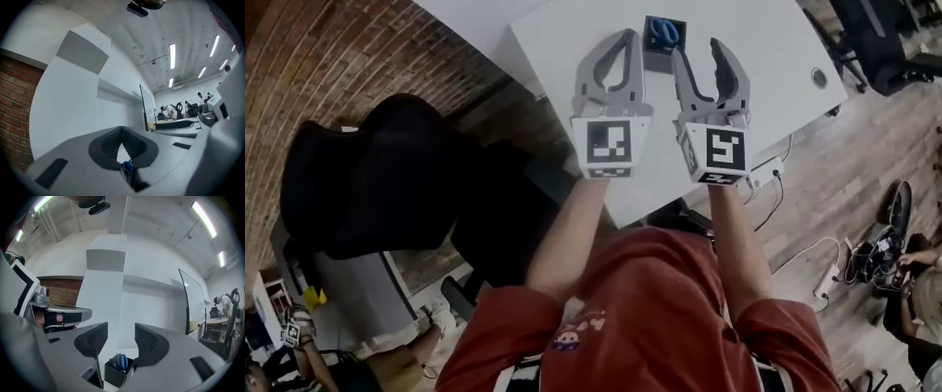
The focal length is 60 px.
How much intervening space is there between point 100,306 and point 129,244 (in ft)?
3.609

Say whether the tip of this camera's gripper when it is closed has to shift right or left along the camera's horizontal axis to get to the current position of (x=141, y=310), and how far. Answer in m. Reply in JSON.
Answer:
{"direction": "right", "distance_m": 0.258}

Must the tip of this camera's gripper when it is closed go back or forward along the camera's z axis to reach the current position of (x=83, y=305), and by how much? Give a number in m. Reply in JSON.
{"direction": "forward", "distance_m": 0.340}

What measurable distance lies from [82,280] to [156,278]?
39.26 inches

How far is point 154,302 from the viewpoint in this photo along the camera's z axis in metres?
0.740

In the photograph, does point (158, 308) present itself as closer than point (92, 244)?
No

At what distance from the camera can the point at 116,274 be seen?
0.570 metres

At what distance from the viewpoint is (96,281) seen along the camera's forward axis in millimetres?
522

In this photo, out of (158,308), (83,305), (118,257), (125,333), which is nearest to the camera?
(83,305)

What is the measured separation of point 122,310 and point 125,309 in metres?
0.037

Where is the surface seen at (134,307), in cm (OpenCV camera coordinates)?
(15.6, 15.5, 69.3)

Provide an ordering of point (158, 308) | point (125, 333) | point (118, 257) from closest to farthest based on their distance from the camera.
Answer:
point (118, 257), point (125, 333), point (158, 308)

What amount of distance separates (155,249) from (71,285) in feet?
5.552

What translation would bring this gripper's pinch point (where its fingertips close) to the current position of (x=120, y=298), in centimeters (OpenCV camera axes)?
(-0.3, -1.6, 39.7)

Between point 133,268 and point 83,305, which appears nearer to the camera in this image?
point 83,305

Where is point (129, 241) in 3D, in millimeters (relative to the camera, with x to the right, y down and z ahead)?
(151, -1038, 890)

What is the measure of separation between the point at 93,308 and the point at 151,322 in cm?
70.9

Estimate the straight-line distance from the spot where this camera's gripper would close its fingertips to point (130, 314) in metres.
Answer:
0.599

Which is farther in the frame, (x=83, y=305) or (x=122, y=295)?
(x=122, y=295)

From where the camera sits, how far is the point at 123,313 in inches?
25.80

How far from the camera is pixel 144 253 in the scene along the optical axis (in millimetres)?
811

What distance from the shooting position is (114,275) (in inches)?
22.18

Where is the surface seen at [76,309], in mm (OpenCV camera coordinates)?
(-90, 30, 95)

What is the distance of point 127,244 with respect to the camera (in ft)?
2.737

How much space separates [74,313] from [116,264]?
1.869 ft

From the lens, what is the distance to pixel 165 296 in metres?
0.793

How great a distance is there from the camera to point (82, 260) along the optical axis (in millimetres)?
640
